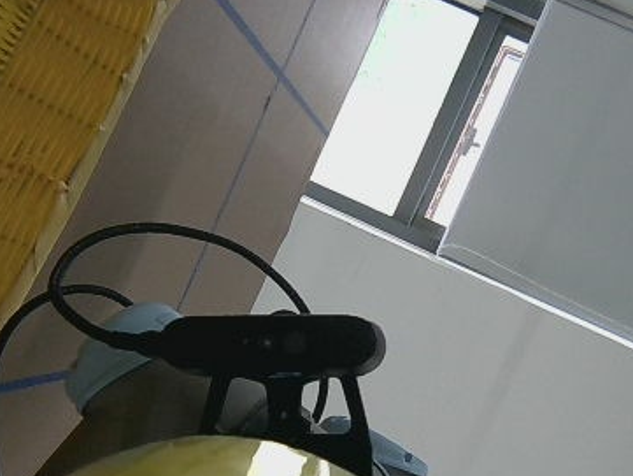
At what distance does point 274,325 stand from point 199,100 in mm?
593

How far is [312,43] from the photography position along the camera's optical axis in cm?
114.5

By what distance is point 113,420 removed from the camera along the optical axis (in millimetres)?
389

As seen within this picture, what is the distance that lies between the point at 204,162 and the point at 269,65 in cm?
15.5

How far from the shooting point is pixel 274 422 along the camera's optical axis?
0.32 metres

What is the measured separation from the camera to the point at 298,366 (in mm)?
306

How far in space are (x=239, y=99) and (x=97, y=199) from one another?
11.15 inches

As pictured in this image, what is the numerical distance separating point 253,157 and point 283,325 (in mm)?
826

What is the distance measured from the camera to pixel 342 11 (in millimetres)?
1215

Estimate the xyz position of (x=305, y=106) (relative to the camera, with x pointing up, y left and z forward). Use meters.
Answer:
(0.196, 0.014, 1.249)

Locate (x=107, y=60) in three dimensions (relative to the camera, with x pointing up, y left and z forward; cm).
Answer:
(11.2, 13.2, 54.4)

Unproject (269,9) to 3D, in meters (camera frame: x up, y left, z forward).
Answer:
(0.252, 0.051, 0.936)

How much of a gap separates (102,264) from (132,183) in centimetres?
8.5

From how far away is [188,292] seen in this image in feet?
3.60

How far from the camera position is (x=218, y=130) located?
37.50 inches

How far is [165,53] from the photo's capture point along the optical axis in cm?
74.9

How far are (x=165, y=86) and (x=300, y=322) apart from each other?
20.31 inches

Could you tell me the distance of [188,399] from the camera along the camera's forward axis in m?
0.38
